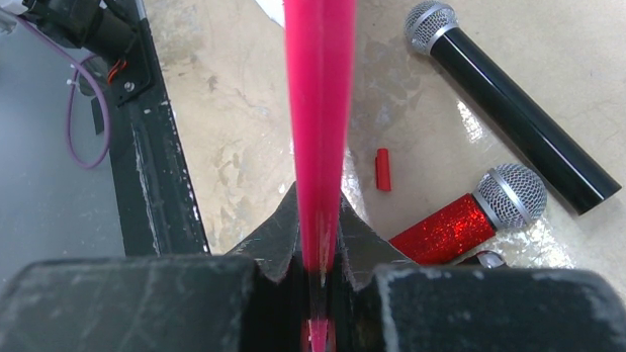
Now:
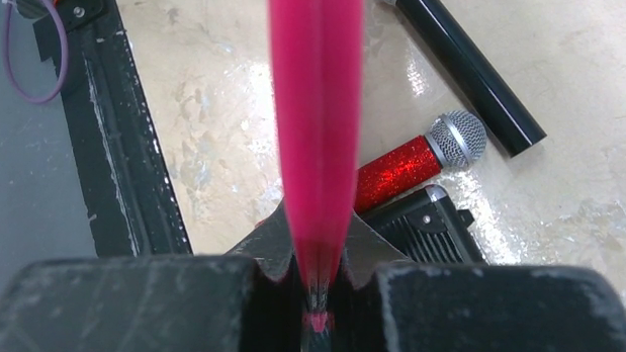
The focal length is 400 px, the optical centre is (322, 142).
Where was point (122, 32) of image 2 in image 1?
[167, 102]
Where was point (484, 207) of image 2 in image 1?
hidden
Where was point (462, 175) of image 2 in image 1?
[522, 236]
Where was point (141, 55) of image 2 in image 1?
[183, 123]
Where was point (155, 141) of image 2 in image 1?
[195, 208]
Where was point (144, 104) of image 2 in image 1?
[185, 171]
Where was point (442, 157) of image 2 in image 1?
[495, 218]
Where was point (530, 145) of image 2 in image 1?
[602, 199]
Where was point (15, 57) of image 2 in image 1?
[75, 131]
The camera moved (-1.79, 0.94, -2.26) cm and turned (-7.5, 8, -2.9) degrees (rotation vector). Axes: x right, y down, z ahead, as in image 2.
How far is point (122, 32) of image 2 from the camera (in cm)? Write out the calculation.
Match in image 1: (167, 102)
Lens distortion: small
Corrected for the turn = (167, 102) rotated by (7.5, -8, 2.9) degrees = (98, 33)
Shift in x = 98 - 122 = -24 px
Pixels from centre = 98 - 322 = -224 px
Depth = (focal length * move right - pixels from centre * move ahead) / shift = (400 * (-1.79) - (-224) * (-2.26)) / (-24) = (-716 - 506.24) / (-24) = -1222.24 / (-24) = 50.9 cm
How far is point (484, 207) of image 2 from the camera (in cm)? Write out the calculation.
Match in image 1: hidden, so can't triangulate
Estimated depth ≈ 36.1 cm
